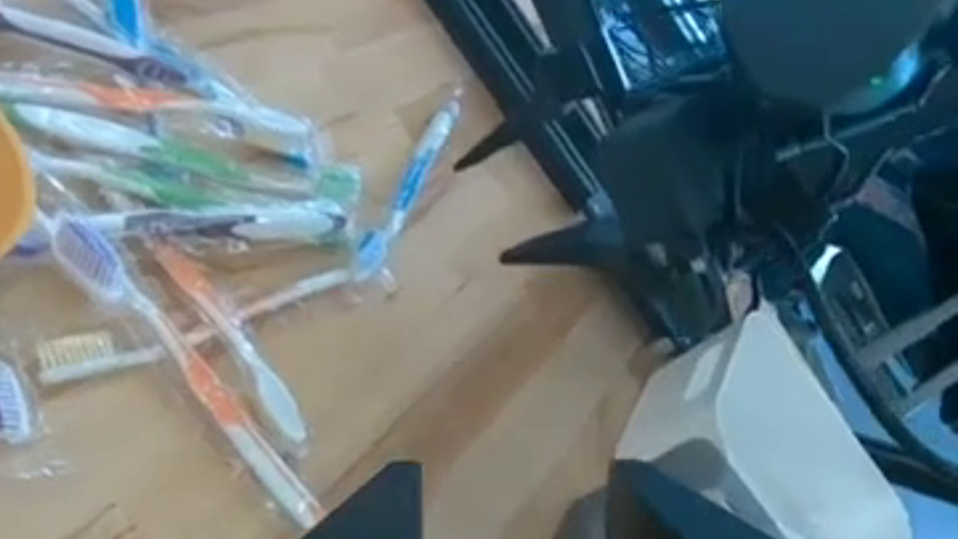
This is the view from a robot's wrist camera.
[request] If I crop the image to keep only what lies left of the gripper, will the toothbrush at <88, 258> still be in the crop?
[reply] yes
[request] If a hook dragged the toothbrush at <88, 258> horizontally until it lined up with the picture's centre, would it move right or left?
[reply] right
